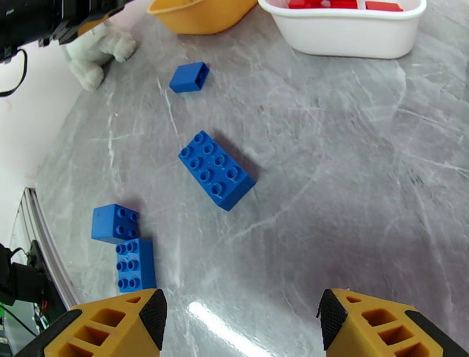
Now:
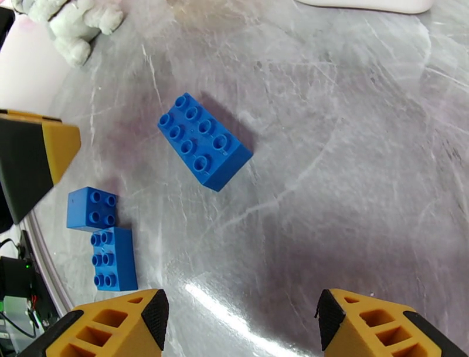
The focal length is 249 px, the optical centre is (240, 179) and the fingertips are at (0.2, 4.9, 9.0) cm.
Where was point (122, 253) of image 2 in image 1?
[145, 260]
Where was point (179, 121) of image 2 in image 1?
[197, 154]
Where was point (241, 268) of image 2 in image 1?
[246, 270]
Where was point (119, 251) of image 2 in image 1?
[143, 258]
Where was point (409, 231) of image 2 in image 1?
[377, 240]
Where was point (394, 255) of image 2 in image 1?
[365, 259]
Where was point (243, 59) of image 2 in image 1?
[248, 102]
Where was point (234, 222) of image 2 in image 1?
[240, 235]
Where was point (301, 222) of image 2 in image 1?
[293, 234]
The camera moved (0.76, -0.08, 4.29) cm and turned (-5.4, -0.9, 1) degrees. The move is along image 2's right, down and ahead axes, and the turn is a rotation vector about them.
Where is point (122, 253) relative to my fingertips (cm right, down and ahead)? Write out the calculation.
Same point in image 1: (145, 260)
Lens distortion: too large to triangulate
Depth ~ 16.0 cm
Right of the camera ~ -8.6 cm
Down from the camera ~ 5.4 cm
Offset = (right, down, depth) - fingertips = (-8.6, 5.4, 16.0) - (0.2, 4.9, 9.0) = (-8.8, 0.5, 7.0) cm
Between the fingers? no
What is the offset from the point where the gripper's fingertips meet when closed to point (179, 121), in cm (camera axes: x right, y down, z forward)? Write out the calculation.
Same point in image 1: (197, 154)
Lens distortion: small, but the point shifts too little to triangulate reliably
Depth ~ 15.6 cm
Right of the camera ~ -4.0 cm
Down from the camera ~ -3.8 cm
Offset = (right, down, depth) - fingertips = (-4.0, -3.8, 15.6) - (0.2, 4.9, 9.0) = (-4.2, -8.7, 6.6) cm
Between the fingers? no
